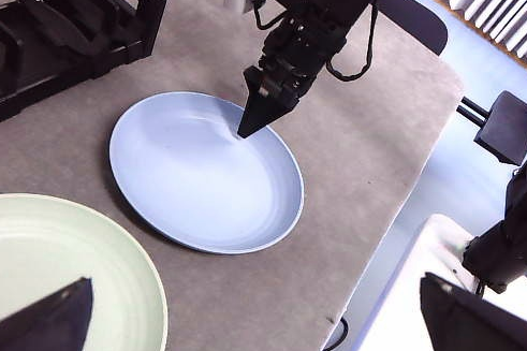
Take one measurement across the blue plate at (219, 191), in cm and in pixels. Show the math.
Real size ≈ 20.0 cm
Opposite edges: (122, 116), (289, 231)
Apparent size = √((289 - 122)² + (231 - 116)²) = 203 px
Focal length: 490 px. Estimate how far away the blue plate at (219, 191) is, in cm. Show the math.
Distance = focal length · real size / apparent size = 490 · 20.0 / 203 = 48.3 cm
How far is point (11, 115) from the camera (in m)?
0.45
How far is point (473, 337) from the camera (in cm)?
9.8
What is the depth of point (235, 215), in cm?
48.4
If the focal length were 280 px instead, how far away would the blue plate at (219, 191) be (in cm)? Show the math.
Distance = focal length · real size / apparent size = 280 · 20.0 / 203 = 27.6 cm
